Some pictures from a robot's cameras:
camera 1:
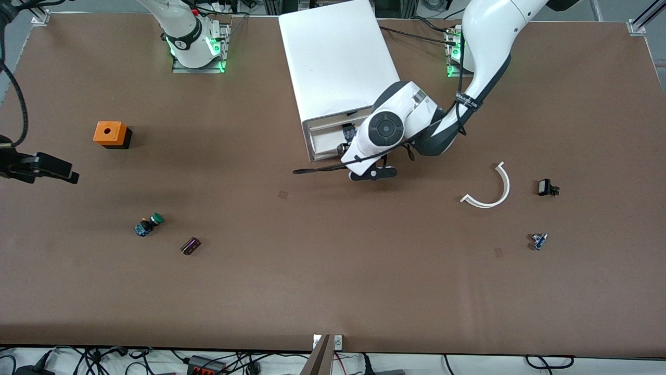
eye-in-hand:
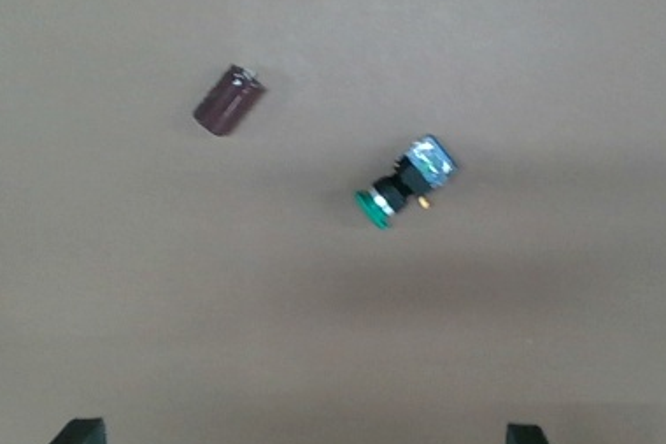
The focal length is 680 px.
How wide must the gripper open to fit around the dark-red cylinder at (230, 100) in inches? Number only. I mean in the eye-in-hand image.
1.3
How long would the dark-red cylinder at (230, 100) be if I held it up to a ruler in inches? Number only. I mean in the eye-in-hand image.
2.2
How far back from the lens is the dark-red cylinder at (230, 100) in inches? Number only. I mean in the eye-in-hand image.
20.7
